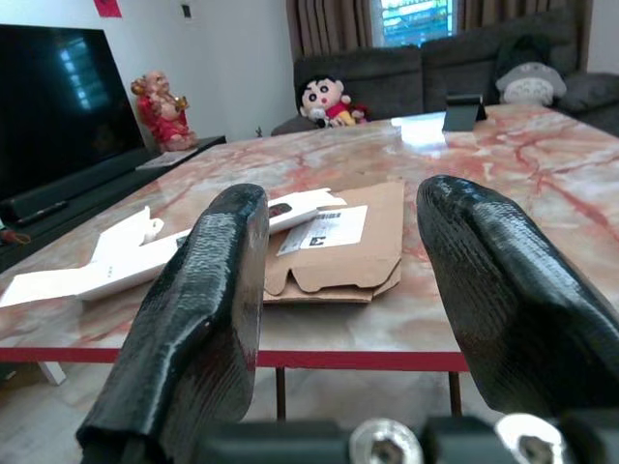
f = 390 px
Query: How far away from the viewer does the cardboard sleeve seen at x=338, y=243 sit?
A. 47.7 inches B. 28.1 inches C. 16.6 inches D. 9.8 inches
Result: C
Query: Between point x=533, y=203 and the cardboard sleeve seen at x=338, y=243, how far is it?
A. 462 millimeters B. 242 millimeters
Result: B
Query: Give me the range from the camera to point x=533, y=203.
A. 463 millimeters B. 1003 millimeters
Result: A
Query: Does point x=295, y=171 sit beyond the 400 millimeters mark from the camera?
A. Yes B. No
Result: A
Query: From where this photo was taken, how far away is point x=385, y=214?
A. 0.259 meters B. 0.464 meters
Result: B
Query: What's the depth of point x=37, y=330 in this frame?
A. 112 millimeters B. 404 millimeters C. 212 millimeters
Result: B
